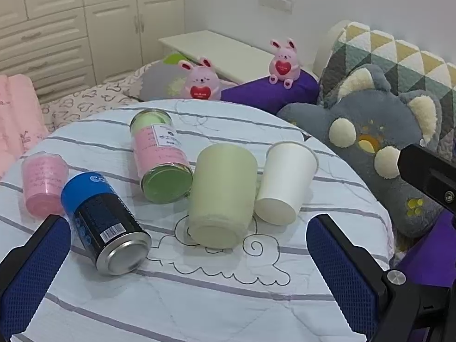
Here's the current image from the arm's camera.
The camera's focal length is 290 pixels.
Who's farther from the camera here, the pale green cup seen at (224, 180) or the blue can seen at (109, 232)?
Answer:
Looks like the pale green cup.
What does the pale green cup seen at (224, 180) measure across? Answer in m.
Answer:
I'd say 0.070 metres.
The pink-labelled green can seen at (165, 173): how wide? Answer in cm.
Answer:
Roughly 6.3 centimetres.
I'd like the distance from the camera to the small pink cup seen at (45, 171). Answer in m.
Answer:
Its depth is about 0.328 metres.
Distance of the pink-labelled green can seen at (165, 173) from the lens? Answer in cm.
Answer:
Estimated at 33.1 centimetres.
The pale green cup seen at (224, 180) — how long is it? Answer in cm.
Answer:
Somewhere around 12.1 centimetres.
